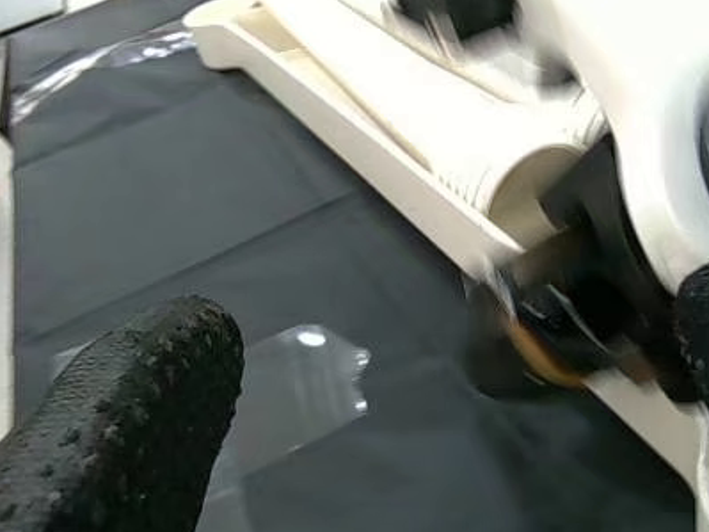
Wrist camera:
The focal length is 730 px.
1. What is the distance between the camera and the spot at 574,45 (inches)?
Approximately 5.8in
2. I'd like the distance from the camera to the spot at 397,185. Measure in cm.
Approximately 32.2cm
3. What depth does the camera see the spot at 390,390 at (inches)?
Approximately 10.2in
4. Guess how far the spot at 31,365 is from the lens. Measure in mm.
Approximately 333mm
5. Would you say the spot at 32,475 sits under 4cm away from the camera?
No
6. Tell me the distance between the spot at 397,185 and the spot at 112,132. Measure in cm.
Approximately 27.0cm
